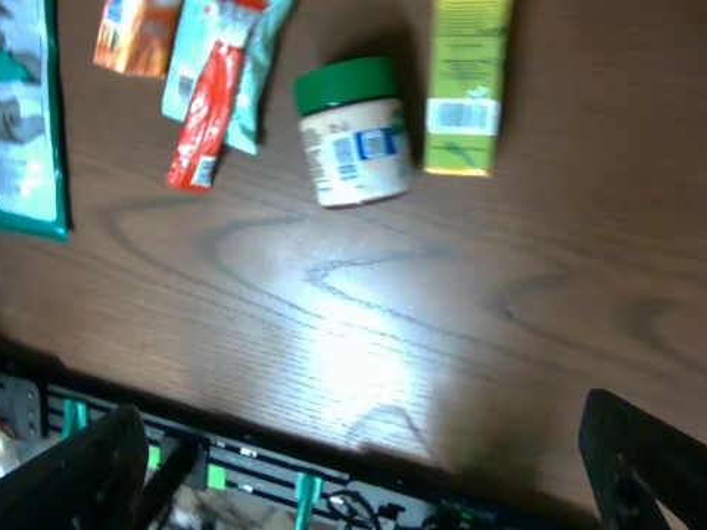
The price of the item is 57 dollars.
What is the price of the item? The price of the item is 57 dollars.
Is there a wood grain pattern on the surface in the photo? Yes, the brown surface shows a clear wood grain pattern.
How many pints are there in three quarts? There are six pints in three quarts.
Please report the distance between the lens and the surface at (x=87, y=147). (in cm) 39.4 centimetres
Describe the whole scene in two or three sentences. Several packaged items, including a white container with a green lid, a yellow-green box and some colourful packets, lie near the top of a brown wooden surface. A bright patch of light reflects off the middle of the surface. Black gripper parts show at the lower edges, and a metal rail with teal and green pieces runs along the bottom left.
Tell me how far into the scene the surface at (x=607, y=236) sits, measured from the camera. (in cm) 32.8 centimetres
Of the desk at pixel (x=548, y=267) and the surface at (x=140, y=252), is the latter farther from the camera? yes
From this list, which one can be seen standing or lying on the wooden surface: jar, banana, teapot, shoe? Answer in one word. Jar
